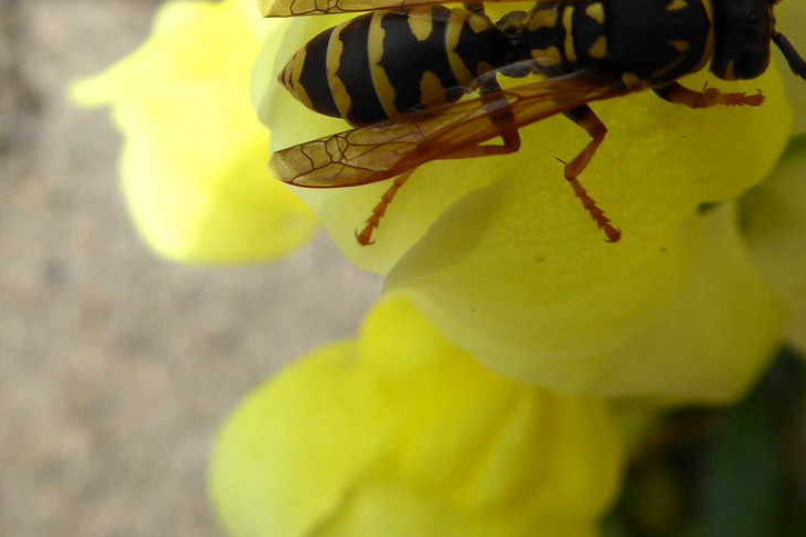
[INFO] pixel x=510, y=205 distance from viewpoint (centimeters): 5
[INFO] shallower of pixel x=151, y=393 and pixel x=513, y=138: pixel x=513, y=138
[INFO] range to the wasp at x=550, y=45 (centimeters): 6
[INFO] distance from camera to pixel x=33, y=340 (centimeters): 12
